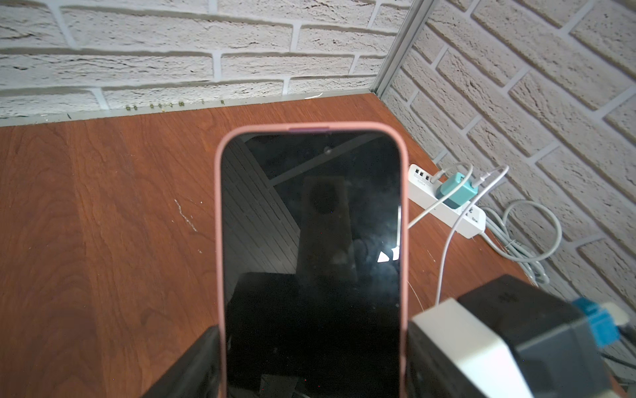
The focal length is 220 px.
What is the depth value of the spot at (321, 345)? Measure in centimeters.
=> About 8.1 centimeters.
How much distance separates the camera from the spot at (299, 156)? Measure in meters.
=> About 0.078 meters.
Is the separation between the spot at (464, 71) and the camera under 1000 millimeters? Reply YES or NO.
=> YES.
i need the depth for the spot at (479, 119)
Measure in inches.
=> About 17.4 inches.
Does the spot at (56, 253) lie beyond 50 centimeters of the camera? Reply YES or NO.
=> NO.
